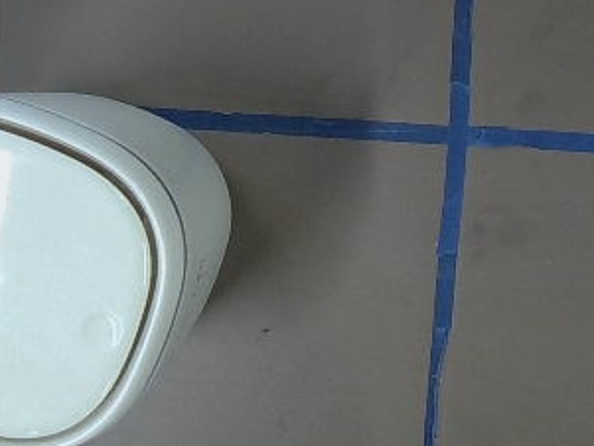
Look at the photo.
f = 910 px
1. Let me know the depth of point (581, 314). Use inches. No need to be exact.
18 in.
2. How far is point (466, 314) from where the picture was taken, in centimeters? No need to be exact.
47 cm.
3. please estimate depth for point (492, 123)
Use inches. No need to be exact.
18 in.
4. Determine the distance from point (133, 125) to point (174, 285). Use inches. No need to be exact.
4 in.
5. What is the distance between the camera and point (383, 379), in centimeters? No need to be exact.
49 cm.
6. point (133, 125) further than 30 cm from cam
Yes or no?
Yes.
